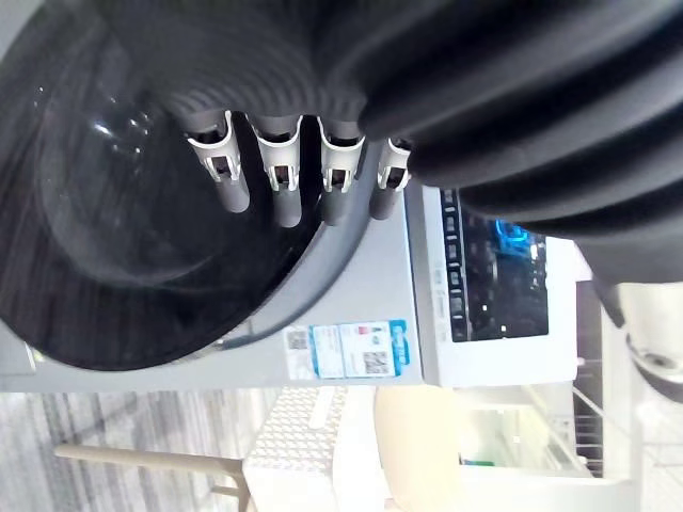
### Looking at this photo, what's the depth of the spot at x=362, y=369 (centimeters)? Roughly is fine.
28 centimeters

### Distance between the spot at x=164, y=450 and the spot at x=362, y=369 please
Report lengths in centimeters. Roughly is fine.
84 centimeters

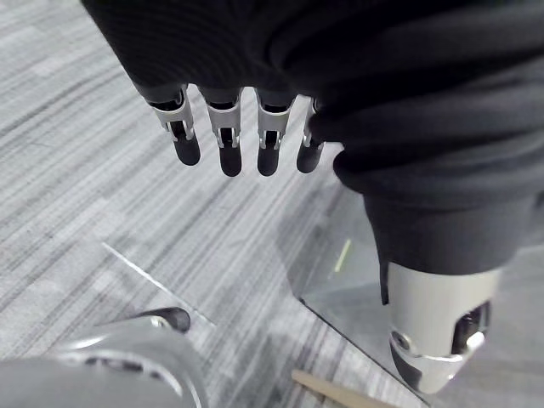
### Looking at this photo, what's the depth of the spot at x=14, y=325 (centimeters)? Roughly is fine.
44 centimeters

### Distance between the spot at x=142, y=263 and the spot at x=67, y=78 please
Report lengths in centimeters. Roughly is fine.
50 centimeters

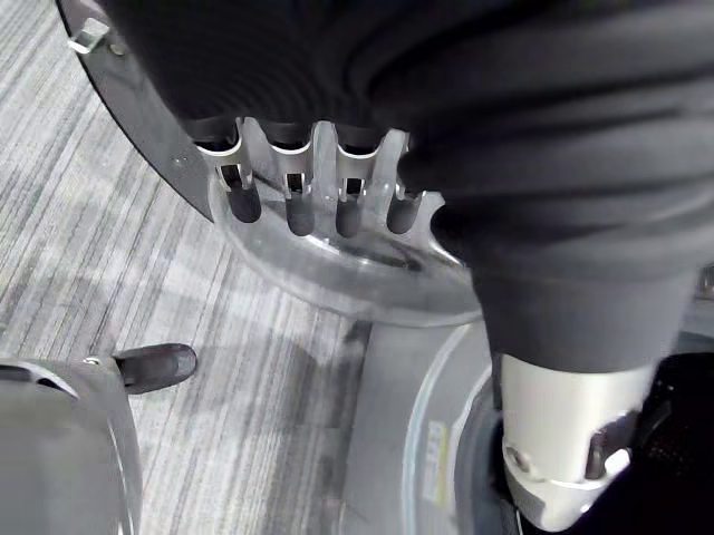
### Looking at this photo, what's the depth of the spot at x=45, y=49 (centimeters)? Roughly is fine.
58 centimeters

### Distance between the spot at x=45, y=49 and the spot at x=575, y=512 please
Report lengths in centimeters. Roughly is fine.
92 centimeters

